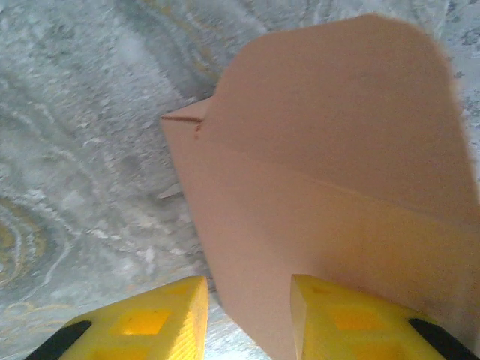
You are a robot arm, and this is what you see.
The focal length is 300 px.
Fingertips to the paper box at [337, 188]: how far?
4.7 cm
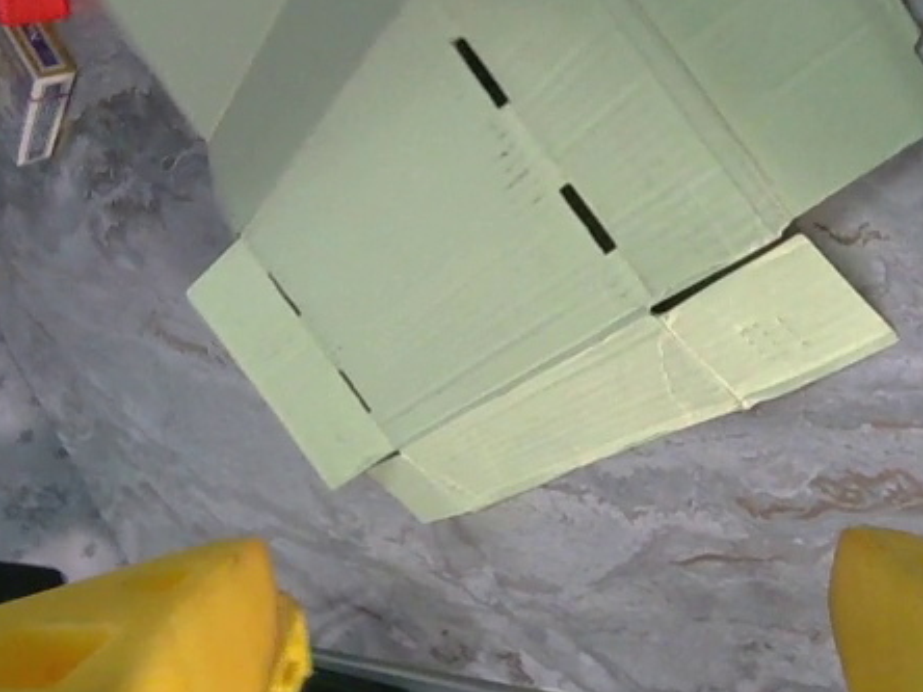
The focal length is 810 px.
Fingertips to the box at [543, 181]: how far?
12.4 cm
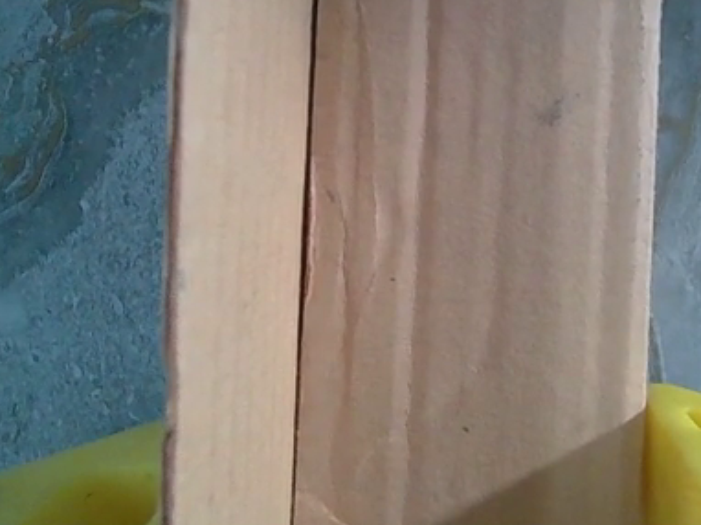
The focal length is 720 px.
Fingertips to the paper box at [461, 118]: how far?
4.3 cm
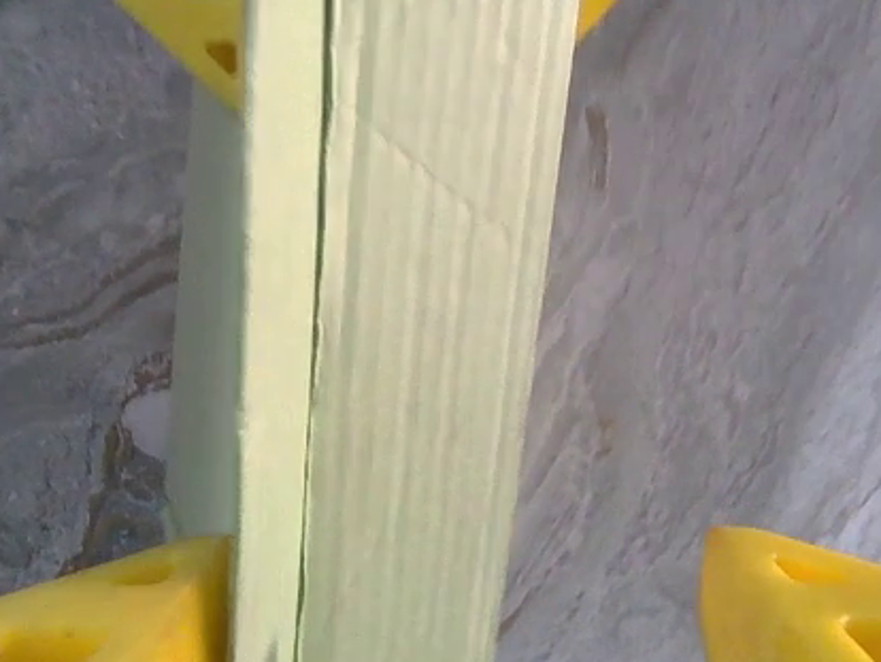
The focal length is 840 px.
Fingertips to the paper box at [407, 307]: how far?
3.1 cm
